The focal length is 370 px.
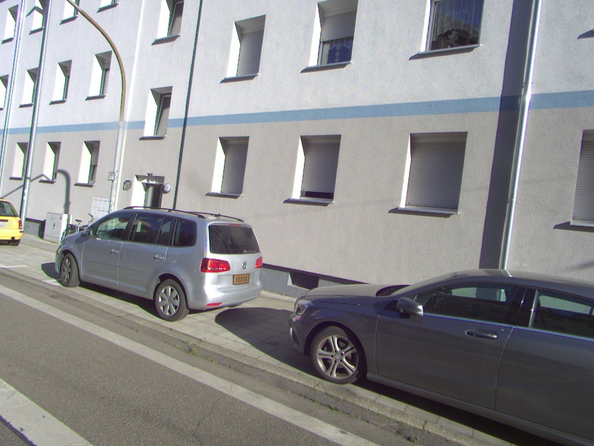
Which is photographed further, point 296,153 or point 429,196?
point 296,153

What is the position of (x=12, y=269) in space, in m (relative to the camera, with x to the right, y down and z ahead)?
(-6.33, 1.00, 7.84)

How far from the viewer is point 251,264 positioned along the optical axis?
5986 millimetres

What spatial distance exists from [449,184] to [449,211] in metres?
0.52

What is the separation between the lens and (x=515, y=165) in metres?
6.55

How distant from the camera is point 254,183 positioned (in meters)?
9.19

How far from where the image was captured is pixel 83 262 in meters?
6.44

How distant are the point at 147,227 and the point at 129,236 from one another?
1.40ft

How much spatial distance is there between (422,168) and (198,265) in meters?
4.92

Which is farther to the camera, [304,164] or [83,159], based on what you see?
[83,159]

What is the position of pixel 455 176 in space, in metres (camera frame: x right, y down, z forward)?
(3.10, -0.87, 7.35)

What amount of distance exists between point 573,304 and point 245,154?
8009mm

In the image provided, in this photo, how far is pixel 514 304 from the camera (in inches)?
134

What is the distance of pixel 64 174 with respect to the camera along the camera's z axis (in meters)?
13.4

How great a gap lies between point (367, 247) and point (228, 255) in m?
3.29

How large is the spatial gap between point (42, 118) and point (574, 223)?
57.7 feet

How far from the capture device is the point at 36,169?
14426mm

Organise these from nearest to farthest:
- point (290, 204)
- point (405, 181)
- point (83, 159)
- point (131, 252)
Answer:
point (131, 252), point (405, 181), point (290, 204), point (83, 159)

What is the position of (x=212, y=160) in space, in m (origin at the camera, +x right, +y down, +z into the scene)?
(-2.31, -1.64, 9.95)

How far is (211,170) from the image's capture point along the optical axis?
9909mm

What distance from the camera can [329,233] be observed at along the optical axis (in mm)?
8124

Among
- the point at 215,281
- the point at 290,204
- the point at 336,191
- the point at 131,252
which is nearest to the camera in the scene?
the point at 215,281

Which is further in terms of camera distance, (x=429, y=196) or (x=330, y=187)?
(x=330, y=187)
